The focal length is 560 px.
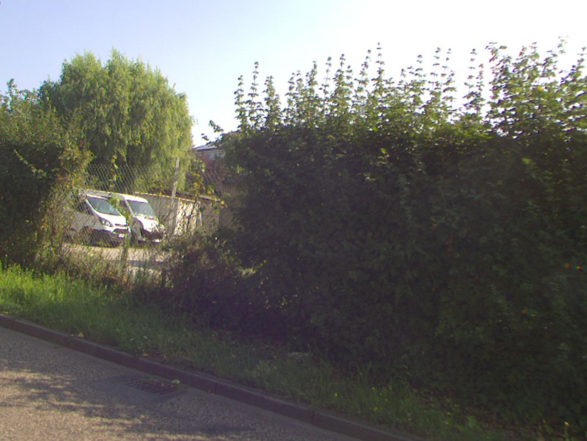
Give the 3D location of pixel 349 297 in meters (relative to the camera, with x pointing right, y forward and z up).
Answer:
(0.59, 6.17, -0.80)

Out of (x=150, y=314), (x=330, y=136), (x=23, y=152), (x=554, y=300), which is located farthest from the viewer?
(x=23, y=152)

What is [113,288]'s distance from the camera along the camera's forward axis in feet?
27.3

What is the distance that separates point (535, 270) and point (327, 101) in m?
3.12

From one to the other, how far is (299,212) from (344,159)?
0.74 meters

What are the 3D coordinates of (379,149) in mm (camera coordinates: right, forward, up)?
(885, 6070, 719)

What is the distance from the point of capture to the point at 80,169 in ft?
31.3

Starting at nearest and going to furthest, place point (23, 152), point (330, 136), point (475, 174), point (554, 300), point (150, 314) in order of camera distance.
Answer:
point (554, 300), point (475, 174), point (330, 136), point (150, 314), point (23, 152)

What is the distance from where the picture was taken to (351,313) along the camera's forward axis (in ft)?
19.4

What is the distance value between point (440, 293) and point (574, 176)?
1605mm

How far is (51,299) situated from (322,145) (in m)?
3.91

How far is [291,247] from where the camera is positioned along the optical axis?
6.56 meters

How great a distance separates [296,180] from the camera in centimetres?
636

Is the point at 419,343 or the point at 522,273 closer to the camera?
the point at 522,273

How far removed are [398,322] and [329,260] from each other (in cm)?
95

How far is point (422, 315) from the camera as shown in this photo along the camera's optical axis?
5.97 m

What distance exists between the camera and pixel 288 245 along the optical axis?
6680 mm

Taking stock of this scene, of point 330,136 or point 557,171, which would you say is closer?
point 557,171

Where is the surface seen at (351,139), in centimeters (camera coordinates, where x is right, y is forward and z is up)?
(60, 617, 84)

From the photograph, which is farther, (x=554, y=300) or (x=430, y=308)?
(x=430, y=308)

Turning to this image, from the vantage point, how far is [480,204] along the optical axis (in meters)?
5.52

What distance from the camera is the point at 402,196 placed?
5.87 metres

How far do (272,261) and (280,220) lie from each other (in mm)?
495
